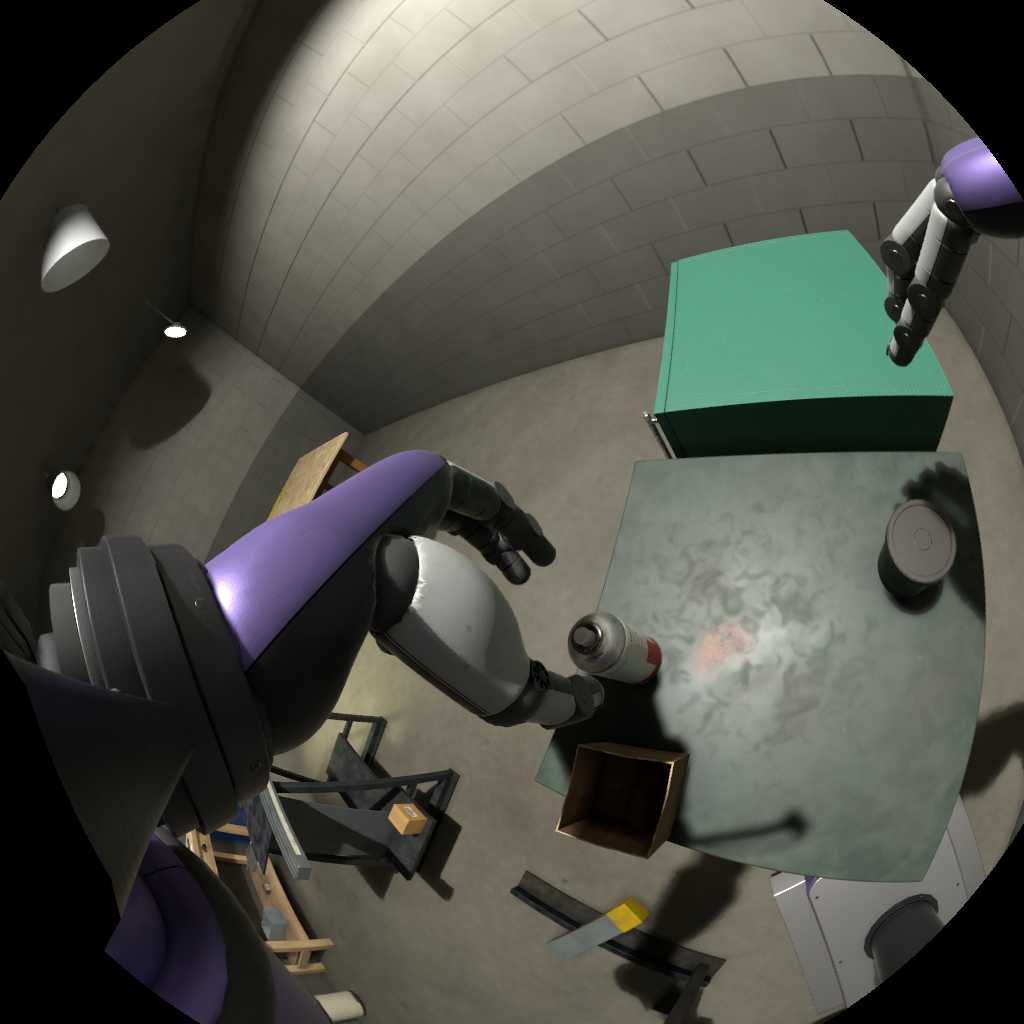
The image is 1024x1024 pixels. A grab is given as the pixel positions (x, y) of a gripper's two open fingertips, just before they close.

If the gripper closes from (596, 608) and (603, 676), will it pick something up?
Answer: Yes

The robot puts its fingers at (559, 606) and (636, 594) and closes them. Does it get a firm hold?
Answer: No

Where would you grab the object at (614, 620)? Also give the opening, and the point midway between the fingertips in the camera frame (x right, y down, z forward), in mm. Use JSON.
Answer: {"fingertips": [[583, 606], [615, 680]], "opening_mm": 88, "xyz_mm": [85, 127, 331]}

